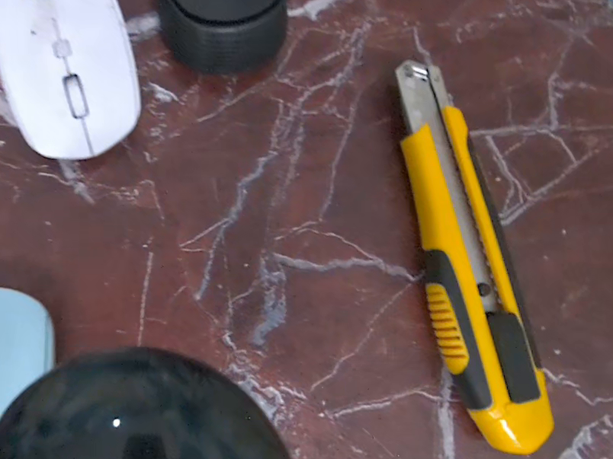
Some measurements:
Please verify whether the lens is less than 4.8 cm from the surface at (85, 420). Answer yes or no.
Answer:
no
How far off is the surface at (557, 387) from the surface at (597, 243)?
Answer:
roughly 6.4 cm
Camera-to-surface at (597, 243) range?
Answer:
roughly 28.8 cm
